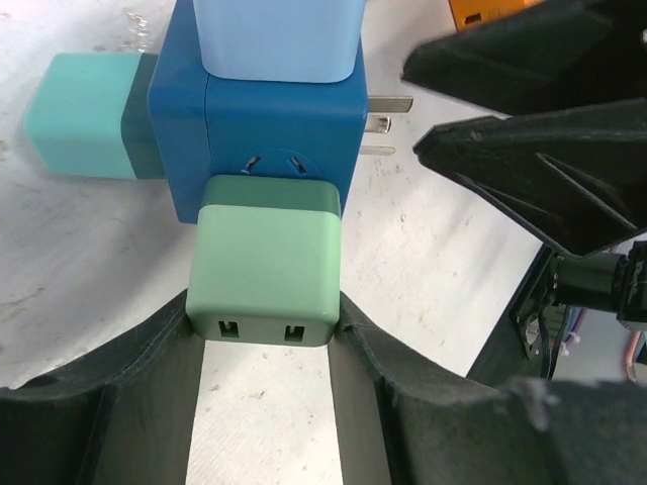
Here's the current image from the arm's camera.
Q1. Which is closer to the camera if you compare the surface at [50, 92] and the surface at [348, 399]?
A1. The surface at [348, 399].

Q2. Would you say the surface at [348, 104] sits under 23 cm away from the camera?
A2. Yes.

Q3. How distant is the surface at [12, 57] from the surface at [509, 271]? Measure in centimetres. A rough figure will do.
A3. About 43 cm.

